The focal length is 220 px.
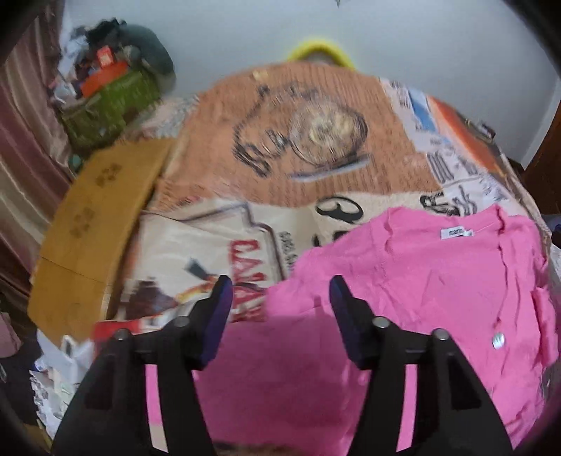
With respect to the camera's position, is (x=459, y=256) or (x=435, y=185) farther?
(x=435, y=185)

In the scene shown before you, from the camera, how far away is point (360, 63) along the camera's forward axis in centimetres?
87.2

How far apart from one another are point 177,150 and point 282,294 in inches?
13.46

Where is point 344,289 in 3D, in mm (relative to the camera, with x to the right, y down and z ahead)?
(31, 32, 102)

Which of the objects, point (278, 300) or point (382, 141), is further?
point (382, 141)

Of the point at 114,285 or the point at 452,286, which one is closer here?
the point at 452,286

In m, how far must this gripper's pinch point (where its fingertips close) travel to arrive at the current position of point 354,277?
0.080

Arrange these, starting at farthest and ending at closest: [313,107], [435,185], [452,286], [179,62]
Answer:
[179,62], [313,107], [435,185], [452,286]

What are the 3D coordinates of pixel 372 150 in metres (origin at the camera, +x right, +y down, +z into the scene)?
(0.136, -0.114, 0.290)

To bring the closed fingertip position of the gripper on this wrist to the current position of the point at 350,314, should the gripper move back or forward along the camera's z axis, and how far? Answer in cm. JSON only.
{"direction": "back", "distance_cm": 4.4}

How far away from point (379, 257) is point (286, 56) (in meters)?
1.187

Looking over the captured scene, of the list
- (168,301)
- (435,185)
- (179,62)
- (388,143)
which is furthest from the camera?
(179,62)

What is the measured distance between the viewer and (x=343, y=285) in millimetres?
105

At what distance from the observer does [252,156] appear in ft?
1.032

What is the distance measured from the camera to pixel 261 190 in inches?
11.43

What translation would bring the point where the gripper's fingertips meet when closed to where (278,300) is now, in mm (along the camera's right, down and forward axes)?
(-3, 23, 33)

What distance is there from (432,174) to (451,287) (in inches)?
7.14

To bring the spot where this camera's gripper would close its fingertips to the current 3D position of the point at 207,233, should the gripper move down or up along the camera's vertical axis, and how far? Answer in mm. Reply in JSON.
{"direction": "up", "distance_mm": 26}

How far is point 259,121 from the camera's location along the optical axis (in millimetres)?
350

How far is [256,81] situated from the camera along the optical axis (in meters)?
0.368

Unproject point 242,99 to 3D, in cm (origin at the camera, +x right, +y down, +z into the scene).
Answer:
(-7.5, -24.5, 36.0)

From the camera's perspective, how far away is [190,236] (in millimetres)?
246

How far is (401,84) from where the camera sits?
380mm

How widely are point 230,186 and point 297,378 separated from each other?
23.8 centimetres

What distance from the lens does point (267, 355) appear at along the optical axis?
142 millimetres

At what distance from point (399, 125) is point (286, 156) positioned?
22.1 cm

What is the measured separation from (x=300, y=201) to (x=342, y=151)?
106 mm
